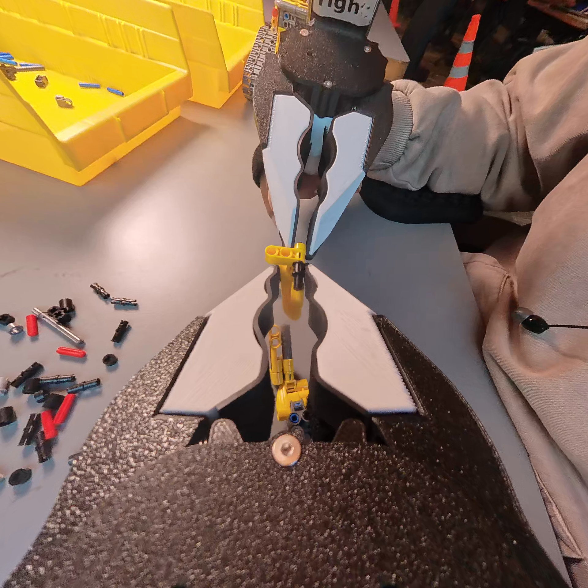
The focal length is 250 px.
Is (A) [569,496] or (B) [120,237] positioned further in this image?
(B) [120,237]

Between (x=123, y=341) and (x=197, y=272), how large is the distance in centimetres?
7.6

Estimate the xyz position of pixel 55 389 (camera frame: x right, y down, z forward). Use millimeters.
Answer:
(-148, 59, 153)

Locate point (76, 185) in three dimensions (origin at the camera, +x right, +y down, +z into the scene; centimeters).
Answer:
(-21.4, -10.7, 24.3)

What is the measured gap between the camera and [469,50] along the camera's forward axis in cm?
161.4

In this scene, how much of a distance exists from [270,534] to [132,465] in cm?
3.3

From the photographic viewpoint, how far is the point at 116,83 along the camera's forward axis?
336 millimetres

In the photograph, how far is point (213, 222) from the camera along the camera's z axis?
25.1 cm

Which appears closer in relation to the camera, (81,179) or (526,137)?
(81,179)

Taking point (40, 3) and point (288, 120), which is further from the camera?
point (40, 3)

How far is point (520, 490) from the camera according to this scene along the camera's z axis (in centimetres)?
16.7

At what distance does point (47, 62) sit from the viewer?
0.34 metres

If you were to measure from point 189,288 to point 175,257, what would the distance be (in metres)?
0.04

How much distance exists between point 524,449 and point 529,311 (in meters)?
0.10

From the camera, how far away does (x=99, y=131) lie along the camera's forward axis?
0.734 feet

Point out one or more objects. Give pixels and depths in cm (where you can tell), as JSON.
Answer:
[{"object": "black pin", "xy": [298, 275], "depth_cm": 13.7}, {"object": "holed yellow beam", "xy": [283, 254], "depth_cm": 14.2}, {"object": "grey table", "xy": [159, 206], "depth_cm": 24.9}, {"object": "yellow bin", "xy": [105, 105]}]

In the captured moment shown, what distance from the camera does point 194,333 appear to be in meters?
0.09

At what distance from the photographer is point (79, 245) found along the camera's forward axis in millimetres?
210
